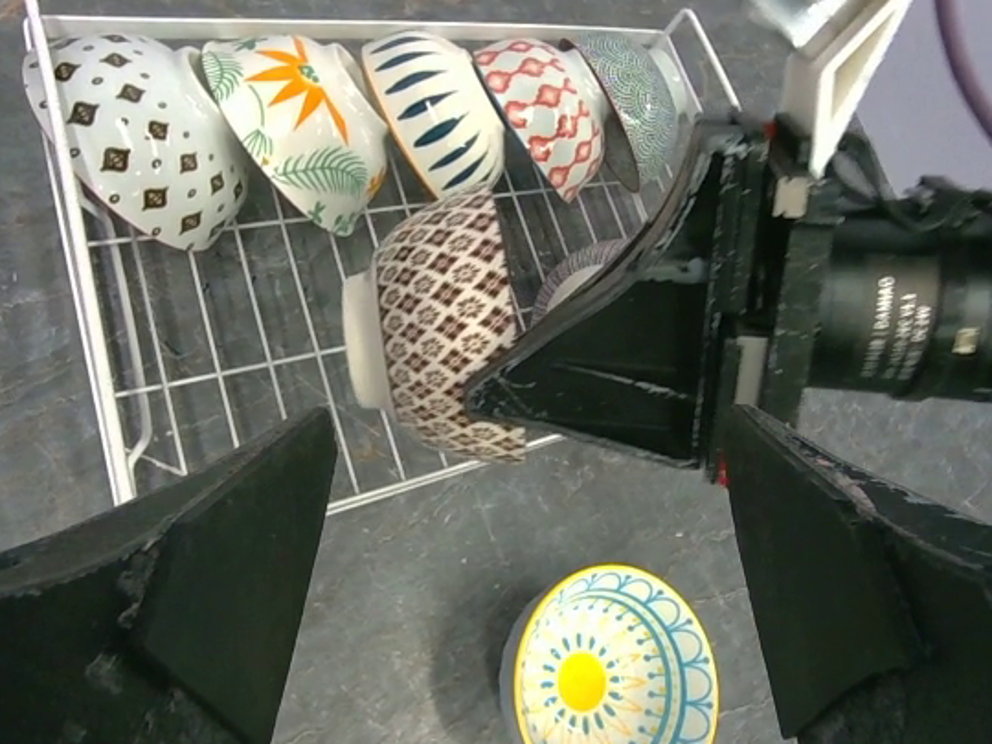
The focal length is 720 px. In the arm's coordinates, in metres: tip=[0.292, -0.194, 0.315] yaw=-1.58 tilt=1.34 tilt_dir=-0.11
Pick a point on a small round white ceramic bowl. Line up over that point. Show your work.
Small round white ceramic bowl: pixel (291, 92)
Going straight down, the gripper lands at: (311, 577)
Error right in the picture ≈ -0.056 m
Error up in the picture ≈ 0.207 m
Picture right, in the arm's axes = (cos(yaw), sin(yaw)) = (cos(-1.58), sin(-1.58)) = (-0.009, -1.000)
Picture up, in the arm's axes = (-sin(yaw), cos(yaw)) = (1.000, -0.009)
Move = error right * picture right + error up * picture up = -0.056 * (-0.009, -1.000) + 0.207 * (1.000, -0.009) = (0.208, 0.054) m
Goal = tip + move = (0.292, -0.194) + (0.208, 0.054) = (0.500, -0.140) m
Length of the move = sqrt(0.208^2 + 0.054^2) = 0.215 m
Lined up already (within 0.02 m)? 0.215 >= 0.02, so no
